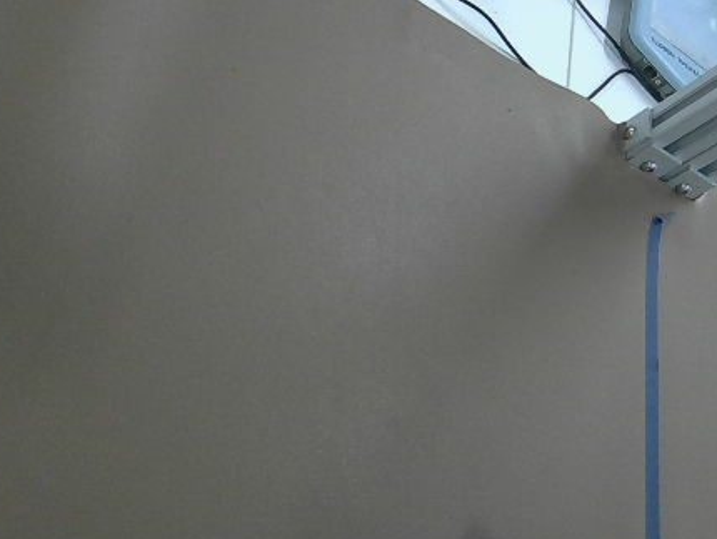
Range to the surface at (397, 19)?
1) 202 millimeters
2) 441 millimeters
2
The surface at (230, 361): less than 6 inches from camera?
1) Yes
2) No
2
